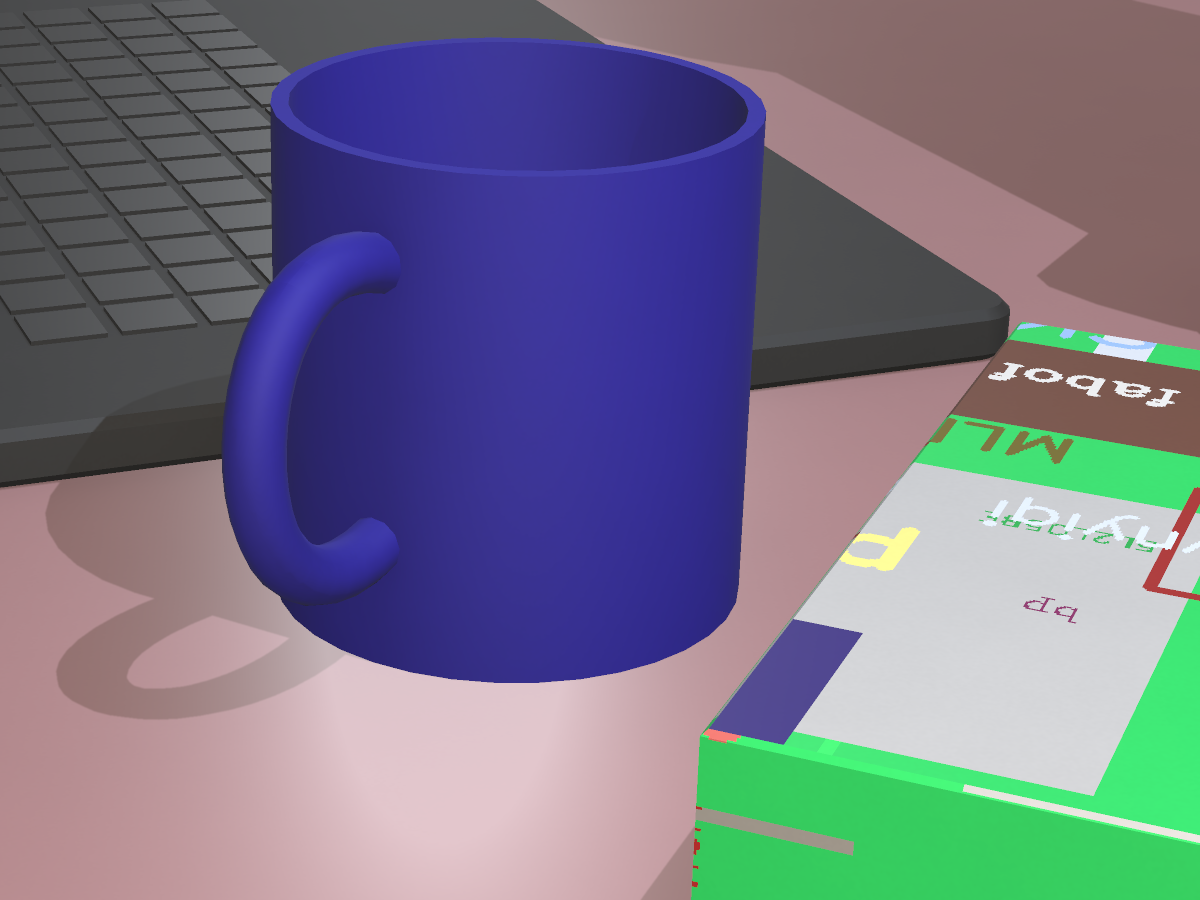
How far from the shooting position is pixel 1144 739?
0.342 m

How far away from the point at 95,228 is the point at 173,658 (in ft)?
0.627

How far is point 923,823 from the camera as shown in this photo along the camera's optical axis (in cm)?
33.4

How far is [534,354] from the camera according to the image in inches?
18.00

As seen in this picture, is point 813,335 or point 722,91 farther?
point 813,335

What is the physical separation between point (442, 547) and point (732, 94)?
0.313 feet

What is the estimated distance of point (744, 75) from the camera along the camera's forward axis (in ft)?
2.745

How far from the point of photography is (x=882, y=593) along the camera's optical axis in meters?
0.377

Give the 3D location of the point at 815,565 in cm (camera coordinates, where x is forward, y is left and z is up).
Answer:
(52.7, -4.0, -2.1)

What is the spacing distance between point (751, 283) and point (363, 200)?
7.1 centimetres

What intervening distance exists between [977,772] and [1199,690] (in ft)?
0.124

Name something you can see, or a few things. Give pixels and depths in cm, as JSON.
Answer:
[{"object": "mug", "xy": [502, 356], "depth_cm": 45.7}]

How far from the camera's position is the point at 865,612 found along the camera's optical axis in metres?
0.372

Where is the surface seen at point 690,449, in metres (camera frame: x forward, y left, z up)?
(0.478, -0.015, 0.000)

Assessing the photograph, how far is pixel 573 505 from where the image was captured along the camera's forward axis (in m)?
0.469

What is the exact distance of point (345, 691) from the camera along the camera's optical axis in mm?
475

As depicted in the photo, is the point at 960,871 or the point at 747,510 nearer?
the point at 960,871

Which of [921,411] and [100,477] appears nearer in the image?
[100,477]
